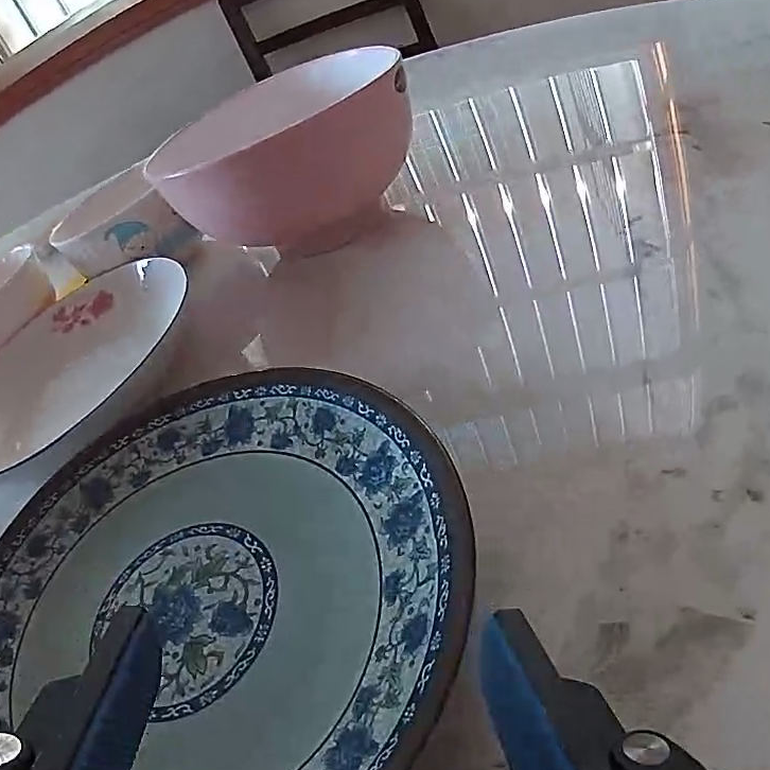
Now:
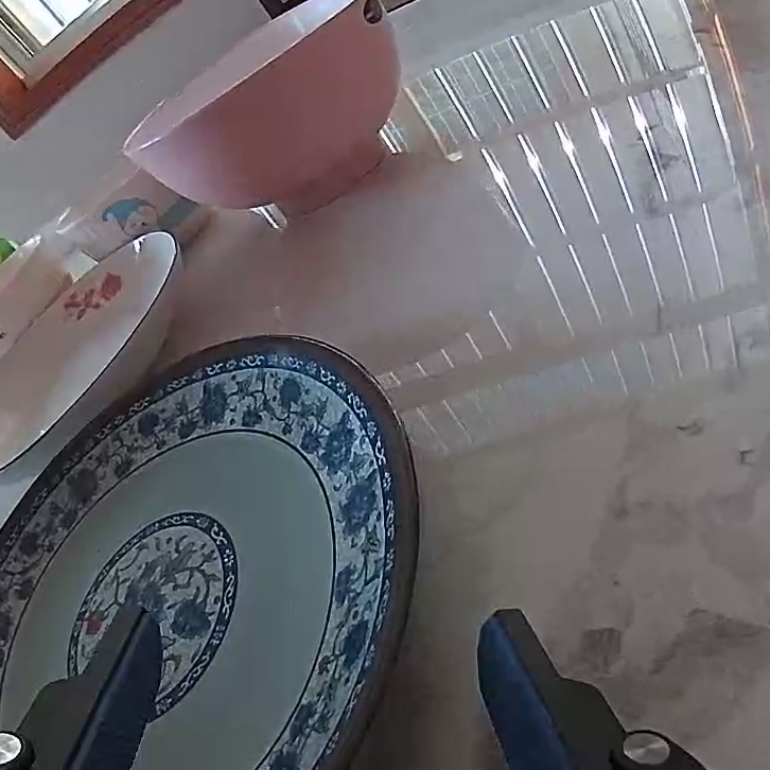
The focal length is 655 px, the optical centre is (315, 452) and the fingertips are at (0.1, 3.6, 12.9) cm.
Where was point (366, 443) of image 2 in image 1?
[409, 469]
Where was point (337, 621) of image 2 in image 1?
[390, 617]
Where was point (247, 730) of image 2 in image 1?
[307, 712]
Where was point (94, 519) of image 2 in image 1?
[109, 525]
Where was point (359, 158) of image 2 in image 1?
[367, 213]
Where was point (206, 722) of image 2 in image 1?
[259, 709]
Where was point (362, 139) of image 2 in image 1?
[373, 196]
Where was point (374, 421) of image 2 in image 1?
[418, 451]
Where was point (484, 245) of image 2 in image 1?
[472, 297]
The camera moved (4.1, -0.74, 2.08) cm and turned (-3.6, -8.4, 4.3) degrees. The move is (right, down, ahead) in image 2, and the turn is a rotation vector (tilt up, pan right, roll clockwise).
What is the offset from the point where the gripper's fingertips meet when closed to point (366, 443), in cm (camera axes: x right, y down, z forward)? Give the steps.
Match in image 1: (409, 469)
Lens distortion: small
With the camera's turn undone = (409, 469) rotated by (3.6, 8.4, -4.3) degrees = (509, 417)
Parallax in x = 509 - 366 = 143 px
Pixels from centre = 509 - 315 = 194 px
Depth = (focal length * move right - pixels from centre * move ahead) / parallax = (655 * 4.1 - 194 * 2.08) / 143 = (2685.5 - 403.52) / 143 = 2281.98 / 143 = 16.0 cm
Right of the camera = (x - centre x) * depth / focal length = (366 - 315) * 16.0 / 655 = 1.2 cm
Down from the camera = (y - centre y) * depth / focal length = (443 - 452) * 16.0 / 655 = -0.2 cm
Offset = (right, down, depth) - fingertips = (1.2, -0.2, 16.0) - (0.1, 3.6, 12.9) = (1.1, -3.8, 3.1) cm
Between the fingers? no
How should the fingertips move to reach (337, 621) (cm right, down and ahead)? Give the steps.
Match in image 1: (390, 617)
Lens distortion: small
With the camera's turn undone = (390, 617) rotated by (3.6, 8.4, -4.3) degrees = (499, 568)
Parallax in x = 499 - 337 = 162 px
Pixels from centre = 499 - 315 = 184 px
Depth = (focal length * move right - pixels from centre * move ahead) / parallax = (655 * 4.1 - 184 * 2.08) / 162 = (2685.5 - 382.72) / 162 = 2302.78 / 162 = 14.2 cm
Right of the camera = (x - centre x) * depth / focal length = (337 - 315) * 14.2 / 655 = 0.5 cm
Down from the camera = (y - centre y) * depth / focal length = (621 - 452) * 14.2 / 655 = 3.7 cm
Offset = (right, down, depth) - fingertips = (0.5, 3.7, 14.2) - (0.1, 3.6, 12.9) = (0.4, 0.1, 1.3) cm
Between the fingers? maybe
